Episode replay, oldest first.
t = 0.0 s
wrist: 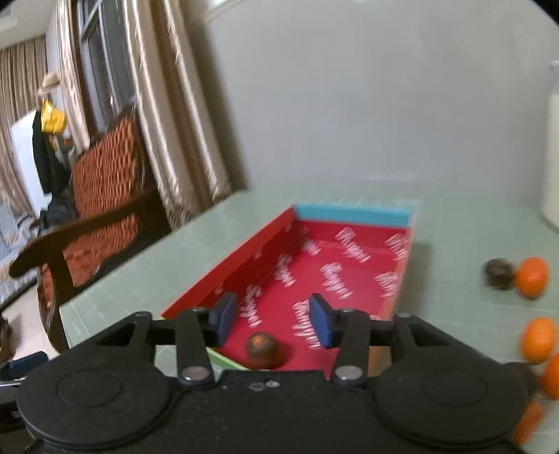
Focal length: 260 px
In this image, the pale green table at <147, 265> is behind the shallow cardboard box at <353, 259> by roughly 10.8 centimetres.
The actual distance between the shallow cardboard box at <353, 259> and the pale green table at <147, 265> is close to 33.7 centimetres.
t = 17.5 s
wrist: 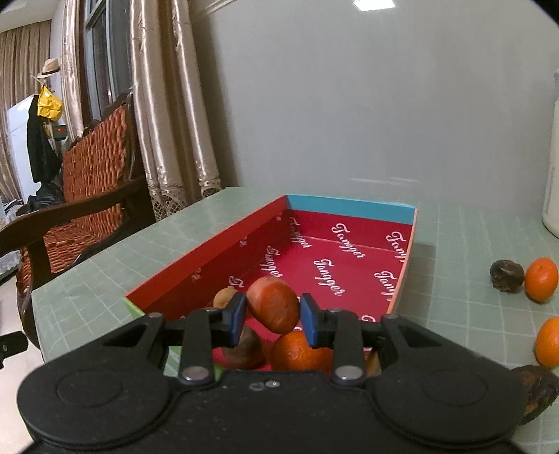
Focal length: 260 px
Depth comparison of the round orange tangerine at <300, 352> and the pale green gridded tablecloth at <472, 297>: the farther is the pale green gridded tablecloth.
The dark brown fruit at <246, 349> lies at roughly 15.6 centimetres from the camera.
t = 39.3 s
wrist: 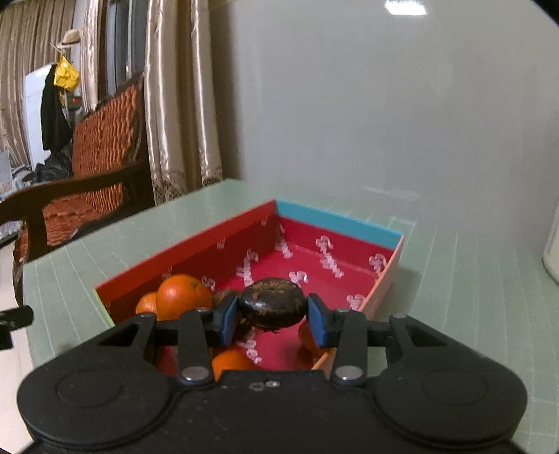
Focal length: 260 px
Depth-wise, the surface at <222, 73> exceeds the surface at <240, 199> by 9.6 centimetres.
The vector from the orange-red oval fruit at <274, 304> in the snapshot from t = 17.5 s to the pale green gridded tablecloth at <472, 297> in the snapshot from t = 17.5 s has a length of 19.4 centimetres.
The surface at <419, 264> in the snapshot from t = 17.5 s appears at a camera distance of 24.8 centimetres.
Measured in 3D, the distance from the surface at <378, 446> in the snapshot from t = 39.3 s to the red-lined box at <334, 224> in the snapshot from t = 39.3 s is 25.7 centimetres.
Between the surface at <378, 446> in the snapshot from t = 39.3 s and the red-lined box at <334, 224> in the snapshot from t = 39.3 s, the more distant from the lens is the red-lined box at <334, 224> in the snapshot from t = 39.3 s.
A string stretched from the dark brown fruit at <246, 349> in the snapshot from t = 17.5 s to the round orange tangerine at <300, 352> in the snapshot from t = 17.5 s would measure 5.1 centimetres.
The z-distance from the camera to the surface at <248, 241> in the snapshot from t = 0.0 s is 29.0 centimetres.
